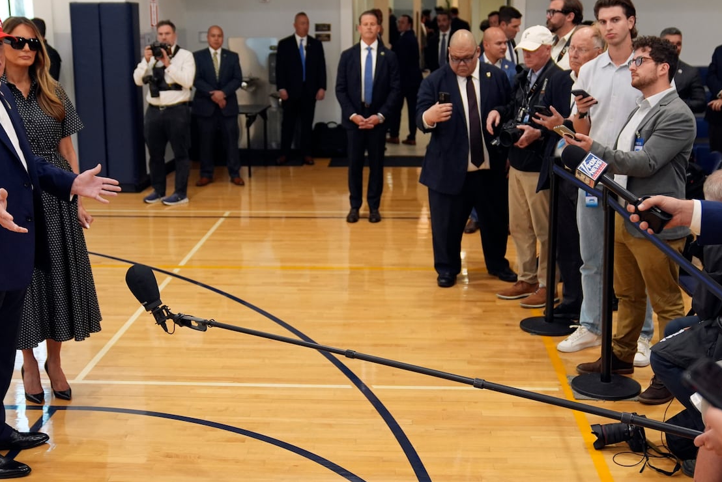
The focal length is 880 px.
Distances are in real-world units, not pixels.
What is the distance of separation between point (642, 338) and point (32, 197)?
345 centimetres

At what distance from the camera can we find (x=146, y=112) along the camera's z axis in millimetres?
9811

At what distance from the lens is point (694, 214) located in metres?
2.92

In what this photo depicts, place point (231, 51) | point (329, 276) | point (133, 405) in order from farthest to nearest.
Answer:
point (231, 51) > point (329, 276) > point (133, 405)

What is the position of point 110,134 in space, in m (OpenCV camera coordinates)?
(-2.80, -1.19, 9.94)

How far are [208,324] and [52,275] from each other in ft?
4.59

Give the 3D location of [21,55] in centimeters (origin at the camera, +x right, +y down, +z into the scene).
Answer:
(-156, -86, 411)

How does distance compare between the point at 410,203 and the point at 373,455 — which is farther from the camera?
the point at 410,203

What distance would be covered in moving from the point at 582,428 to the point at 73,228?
270 cm

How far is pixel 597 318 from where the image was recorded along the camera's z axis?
5.17 meters

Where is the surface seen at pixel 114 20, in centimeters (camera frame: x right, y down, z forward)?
(-267, -239, 963)

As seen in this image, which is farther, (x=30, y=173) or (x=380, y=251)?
(x=380, y=251)

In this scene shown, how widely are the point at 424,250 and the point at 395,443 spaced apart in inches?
142

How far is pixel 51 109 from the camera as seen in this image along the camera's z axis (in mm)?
4355

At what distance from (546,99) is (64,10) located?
6.27 meters

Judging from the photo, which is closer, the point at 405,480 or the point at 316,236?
the point at 405,480

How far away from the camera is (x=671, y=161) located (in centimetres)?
430

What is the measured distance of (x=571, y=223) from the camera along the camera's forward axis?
219 inches

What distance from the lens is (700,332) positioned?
3622mm

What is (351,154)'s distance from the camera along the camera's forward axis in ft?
28.3

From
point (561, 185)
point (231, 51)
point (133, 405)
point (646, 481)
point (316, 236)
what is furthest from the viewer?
point (231, 51)

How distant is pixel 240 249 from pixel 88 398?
306 cm

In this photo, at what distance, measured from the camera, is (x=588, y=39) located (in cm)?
526
